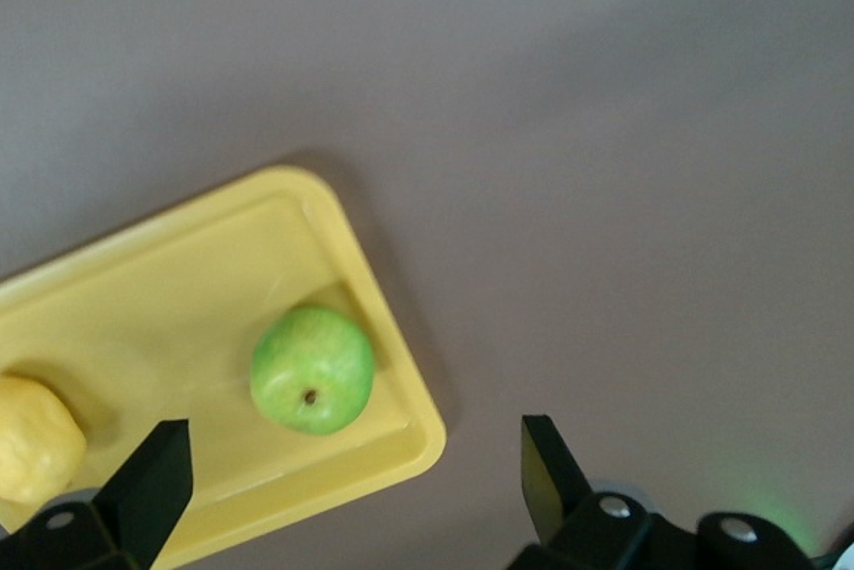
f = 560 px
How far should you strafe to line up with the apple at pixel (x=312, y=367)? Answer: Left: 1.4 in.
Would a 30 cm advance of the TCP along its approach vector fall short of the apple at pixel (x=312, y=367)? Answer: No.
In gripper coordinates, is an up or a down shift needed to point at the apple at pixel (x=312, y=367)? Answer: Down.
